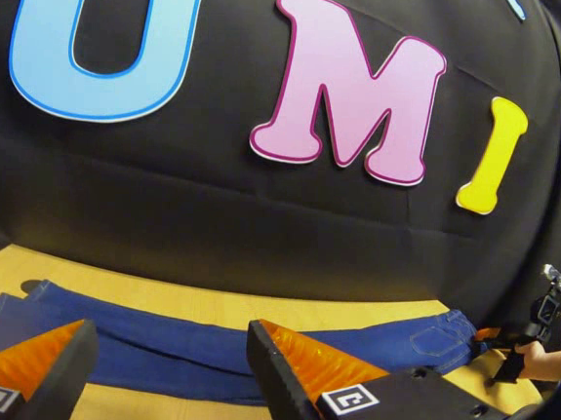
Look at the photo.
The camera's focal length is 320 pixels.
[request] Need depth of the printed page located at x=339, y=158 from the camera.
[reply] Can't see any printed page.
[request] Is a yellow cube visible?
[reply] Nope.
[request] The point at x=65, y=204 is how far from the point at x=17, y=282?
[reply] 0.197 metres.
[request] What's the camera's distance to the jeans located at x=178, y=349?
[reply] 0.390 metres.
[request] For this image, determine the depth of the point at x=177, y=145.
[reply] 0.424 metres.
